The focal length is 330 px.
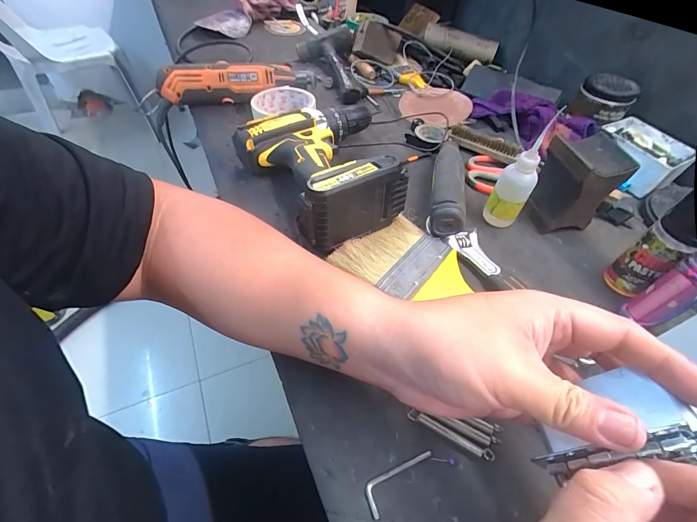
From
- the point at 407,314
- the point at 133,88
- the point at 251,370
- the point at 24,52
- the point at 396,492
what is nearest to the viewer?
the point at 407,314

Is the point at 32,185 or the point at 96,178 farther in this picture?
the point at 96,178

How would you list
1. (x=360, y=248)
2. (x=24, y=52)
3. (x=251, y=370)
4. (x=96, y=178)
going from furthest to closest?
1. (x=24, y=52)
2. (x=251, y=370)
3. (x=360, y=248)
4. (x=96, y=178)

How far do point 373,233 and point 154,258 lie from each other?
0.206 metres

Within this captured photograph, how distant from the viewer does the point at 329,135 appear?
0.424 m

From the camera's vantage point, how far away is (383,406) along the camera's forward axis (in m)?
0.260

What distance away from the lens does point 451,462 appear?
239 millimetres

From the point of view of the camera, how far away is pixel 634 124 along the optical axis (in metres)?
0.473

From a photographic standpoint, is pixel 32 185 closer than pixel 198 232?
Yes

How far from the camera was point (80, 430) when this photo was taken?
243 millimetres

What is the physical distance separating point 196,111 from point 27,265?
385 mm

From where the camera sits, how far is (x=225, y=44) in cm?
66.7

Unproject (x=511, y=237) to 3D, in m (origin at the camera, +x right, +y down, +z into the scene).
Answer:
(0.193, -0.028, 0.392)

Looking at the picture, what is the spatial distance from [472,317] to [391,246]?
0.539 ft

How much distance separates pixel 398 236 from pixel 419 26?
61.1 cm

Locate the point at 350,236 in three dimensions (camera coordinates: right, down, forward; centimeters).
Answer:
(0.2, -2.5, 33.5)

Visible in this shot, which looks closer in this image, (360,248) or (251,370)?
(360,248)

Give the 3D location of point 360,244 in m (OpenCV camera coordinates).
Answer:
(0.012, -0.017, 0.339)

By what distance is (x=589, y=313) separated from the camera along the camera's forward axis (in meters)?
0.183

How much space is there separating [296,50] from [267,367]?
858 millimetres

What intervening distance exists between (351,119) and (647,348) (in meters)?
0.401

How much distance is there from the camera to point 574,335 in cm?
18.7

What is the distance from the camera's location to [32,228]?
203 millimetres
